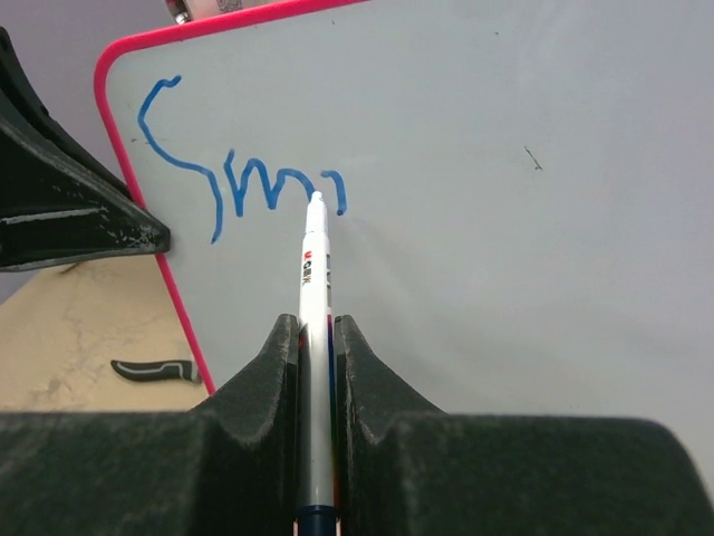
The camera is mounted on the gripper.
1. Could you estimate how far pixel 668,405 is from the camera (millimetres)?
231
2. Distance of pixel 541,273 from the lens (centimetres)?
21.0
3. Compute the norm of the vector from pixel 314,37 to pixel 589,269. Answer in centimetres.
14.3
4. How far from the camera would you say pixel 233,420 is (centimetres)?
7.4
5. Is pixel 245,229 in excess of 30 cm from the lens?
no
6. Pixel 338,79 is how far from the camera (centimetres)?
18.8
